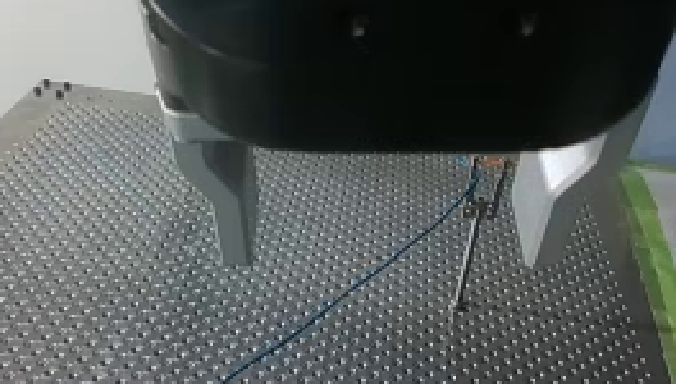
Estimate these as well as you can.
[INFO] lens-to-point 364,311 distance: 75.5 cm
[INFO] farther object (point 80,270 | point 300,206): point 300,206
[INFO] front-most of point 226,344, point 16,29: point 226,344
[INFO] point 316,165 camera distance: 99.9 cm
